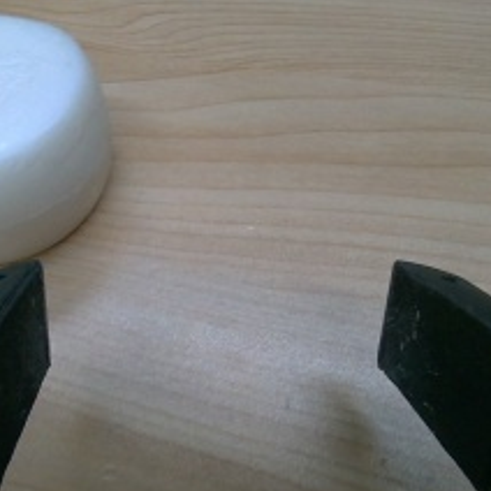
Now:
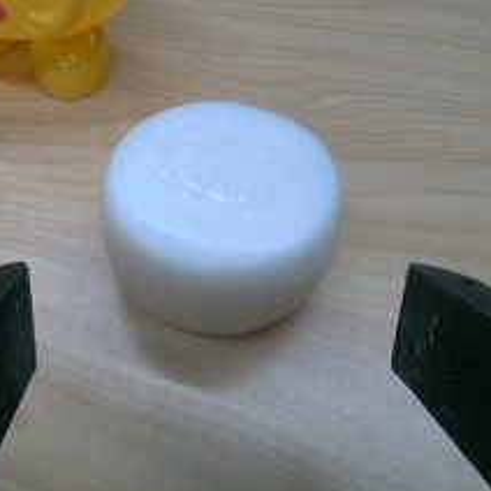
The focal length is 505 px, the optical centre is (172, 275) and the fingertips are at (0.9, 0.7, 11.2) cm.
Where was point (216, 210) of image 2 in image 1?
out of view
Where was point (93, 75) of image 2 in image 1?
out of view
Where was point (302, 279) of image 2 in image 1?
[48, 183]
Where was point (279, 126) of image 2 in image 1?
[29, 30]
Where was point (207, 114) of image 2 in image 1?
out of view
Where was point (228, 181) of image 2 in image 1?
out of view
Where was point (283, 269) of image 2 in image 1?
[13, 170]
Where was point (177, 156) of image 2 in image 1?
out of view
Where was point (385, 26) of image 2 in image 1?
out of view
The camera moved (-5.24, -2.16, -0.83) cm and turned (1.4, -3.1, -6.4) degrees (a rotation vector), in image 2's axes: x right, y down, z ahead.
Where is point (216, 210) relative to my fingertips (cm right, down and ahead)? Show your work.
In image 1: out of view, so can't triangulate
Depth ~ 12.5 cm
Right of the camera = (x - centre x) * depth / focal length = (216 - 172) * 12.5 / 505 = 1.1 cm
Down from the camera = (y - centre y) * depth / focal length = (210 - 275) * 12.5 / 505 = -1.6 cm
From the fingertips = (right, down, depth) - fingertips = (1.1, -1.6, 12.5) - (0.9, 0.7, 11.2) = (0.2, -2.3, 1.3) cm
Between the fingers? no
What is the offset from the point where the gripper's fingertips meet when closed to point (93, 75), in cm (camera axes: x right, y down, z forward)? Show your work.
In image 1: out of view, so can't triangulate
Depth ~ 20.2 cm
Right of the camera = (x - centre x) * depth / focal length = (93 - 172) * 20.2 / 505 = -3.2 cm
Down from the camera = (y - centre y) * depth / focal length = (75 - 275) * 20.2 / 505 = -8.0 cm
From the fingertips = (right, down, depth) - fingertips = (-3.2, -8.0, 20.2) - (0.9, 0.7, 11.2) = (-4.1, -8.7, 9.0) cm
Between the fingers? no
